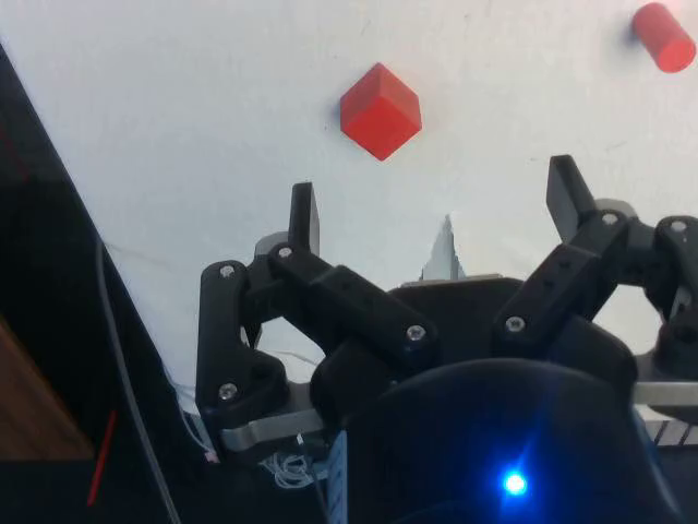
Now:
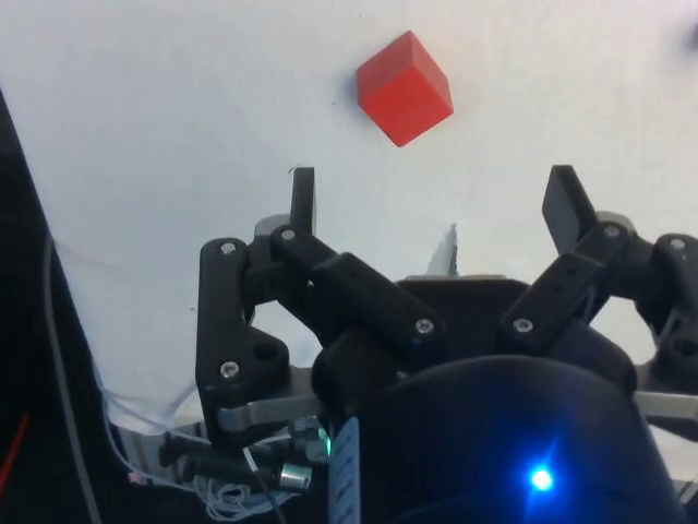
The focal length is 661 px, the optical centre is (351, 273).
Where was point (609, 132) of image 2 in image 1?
[571, 122]
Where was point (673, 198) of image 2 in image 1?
[643, 170]
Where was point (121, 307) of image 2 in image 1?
[177, 313]
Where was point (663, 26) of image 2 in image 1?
[600, 28]
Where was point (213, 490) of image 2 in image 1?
[278, 462]
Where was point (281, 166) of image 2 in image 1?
[291, 183]
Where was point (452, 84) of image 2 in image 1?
[423, 100]
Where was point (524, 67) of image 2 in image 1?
[483, 78]
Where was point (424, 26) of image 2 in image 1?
[391, 57]
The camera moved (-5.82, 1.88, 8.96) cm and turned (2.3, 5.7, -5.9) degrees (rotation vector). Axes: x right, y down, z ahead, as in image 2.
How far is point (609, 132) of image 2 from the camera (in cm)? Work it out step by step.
Same point in image 1: (571, 122)
Lens distortion: small
Corrected for the turn = (571, 122) rotated by (-2.3, -5.7, 5.9) degrees = (511, 173)
Disparity in x = 511 − 609 = -98 px
Pixels from centre = 511 − 351 = 160 px
Depth = (focal length × move right − pixels from centre × move ahead) / disparity = (661 × (-5.82) − 160 × 8.96) / (-98) = (-3847.02 − 1433.6) / (-98) = -5280.62 / (-98) = 53.9 cm
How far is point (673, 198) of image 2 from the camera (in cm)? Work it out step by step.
Same point in image 1: (643, 170)
Lens distortion: small
Corrected for the turn = (643, 170) rotated by (-2.3, -5.7, 5.9) degrees = (574, 226)
Disparity in x = 574 − 673 = -99 px
Pixels from centre = 574 − 351 = 223 px
Depth = (focal length × move right − pixels from centre × move ahead) / disparity = (661 × (-5.82) − 223 × 8.96) / (-99) = (-3847.02 − 1998.08) / (-99) = -5845.1 / (-99) = 59.0 cm
